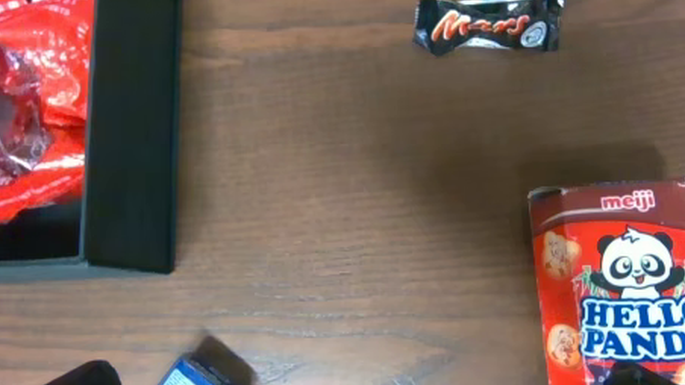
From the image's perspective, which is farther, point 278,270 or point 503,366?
point 278,270

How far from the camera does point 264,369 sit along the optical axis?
265mm

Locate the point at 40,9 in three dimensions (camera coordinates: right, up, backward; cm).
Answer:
(-15.3, 9.2, -25.8)

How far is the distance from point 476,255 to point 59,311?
0.241m

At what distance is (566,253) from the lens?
22.3cm

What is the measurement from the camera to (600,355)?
0.209 metres

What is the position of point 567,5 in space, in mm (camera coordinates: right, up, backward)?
(135, 112, -294)

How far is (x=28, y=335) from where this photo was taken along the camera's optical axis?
0.285 metres

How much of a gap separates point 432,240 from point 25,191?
0.712ft

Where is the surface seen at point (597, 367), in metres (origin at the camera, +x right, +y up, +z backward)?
(0.113, -0.077, -0.208)

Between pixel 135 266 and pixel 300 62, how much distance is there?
0.152 meters

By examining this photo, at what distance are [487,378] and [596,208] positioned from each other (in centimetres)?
10.3

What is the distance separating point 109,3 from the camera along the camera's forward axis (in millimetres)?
239

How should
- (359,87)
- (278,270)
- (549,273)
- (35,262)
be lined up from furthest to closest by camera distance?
(359,87) → (278,270) → (549,273) → (35,262)

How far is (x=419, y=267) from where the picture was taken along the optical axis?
0.268m

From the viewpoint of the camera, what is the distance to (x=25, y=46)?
256mm

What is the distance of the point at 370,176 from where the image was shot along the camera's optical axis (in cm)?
28.3

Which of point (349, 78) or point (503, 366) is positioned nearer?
point (503, 366)

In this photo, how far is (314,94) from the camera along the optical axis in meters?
0.299

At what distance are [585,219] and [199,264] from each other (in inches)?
8.08

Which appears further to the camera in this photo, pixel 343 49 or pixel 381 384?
pixel 343 49

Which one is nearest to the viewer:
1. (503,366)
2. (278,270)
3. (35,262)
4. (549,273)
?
(35,262)

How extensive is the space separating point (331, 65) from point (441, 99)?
0.070 metres
